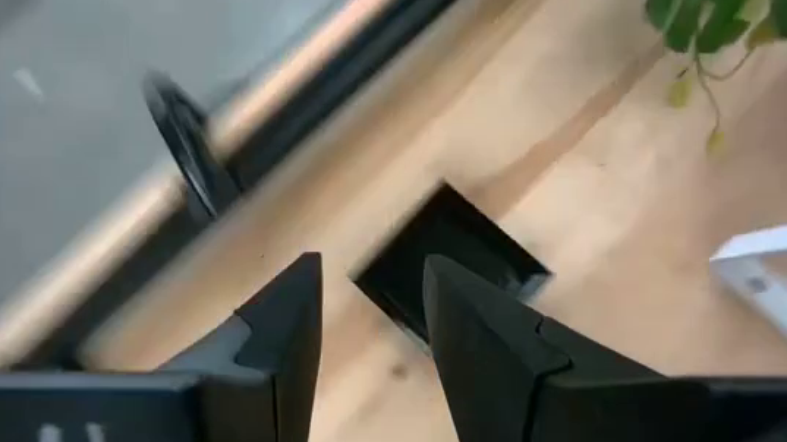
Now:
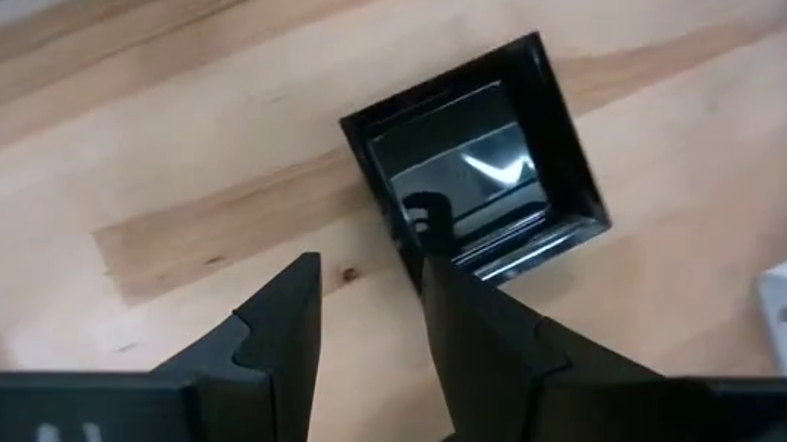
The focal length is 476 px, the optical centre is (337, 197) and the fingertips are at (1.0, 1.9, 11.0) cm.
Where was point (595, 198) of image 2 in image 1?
[533, 261]
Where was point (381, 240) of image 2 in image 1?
[410, 345]
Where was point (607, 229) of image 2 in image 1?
[555, 277]
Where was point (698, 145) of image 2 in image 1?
[604, 194]
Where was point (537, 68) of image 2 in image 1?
[457, 200]
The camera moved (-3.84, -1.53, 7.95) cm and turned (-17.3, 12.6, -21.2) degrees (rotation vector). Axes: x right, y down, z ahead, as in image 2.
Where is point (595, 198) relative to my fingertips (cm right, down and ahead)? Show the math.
Match in image 1: (533, 261)
Lens distortion: small
Corrected for the turn = (533, 261) rotated by (17.3, -12.6, 21.2) degrees = (411, 163)
Shift in x = 411 − 595 = -184 px
Pixels from centre = 411 − 337 = 74 px
Depth = (focal length × move right − pixels from centre × move ahead) / shift = (476 × (-3.84) − 74 × 7.95) / (-184) = (-1827.84 − 588.3) / (-184) = -2416.14 / (-184) = 13.1 cm
Right of the camera = (x − centre x) × depth / focal length = (595 − 337) × 13.1 / 476 = 7.1 cm
Down from the camera = (y − centre y) × depth / focal length = (198 − 197) × 13.1 / 476 = 0.0 cm
Offset = (right, down, depth) − fingertips = (7.1, 0.0, 13.1) − (1.0, 1.9, 11.0) = (6.1, -1.9, 2.1) cm
If I closed now, would that point be between the fingertips? no
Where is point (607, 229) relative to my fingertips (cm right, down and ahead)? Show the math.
Match in image 1: (555, 277)
Lens distortion: small
Corrected for the turn = (555, 277) rotated by (17.3, -12.6, 21.2) degrees = (422, 183)
Shift in x = 422 − 607 = -185 px
Pixels from centre = 422 − 337 = 85 px
Depth = (focal length × move right − pixels from centre × move ahead) / shift = (476 × (-3.84) − 85 × 7.95) / (-185) = (-1827.84 − 675.75) / (-185) = -2503.59 / (-185) = 13.5 cm
Right of the camera = (x − centre x) × depth / focal length = (607 − 337) × 13.5 / 476 = 7.7 cm
Down from the camera = (y − centre y) × depth / focal length = (229 − 197) × 13.5 / 476 = 0.9 cm
Offset = (right, down, depth) − fingertips = (7.7, 0.9, 13.5) − (1.0, 1.9, 11.0) = (6.7, -1.0, 2.5) cm
If I closed now, would that point be between the fingertips? no
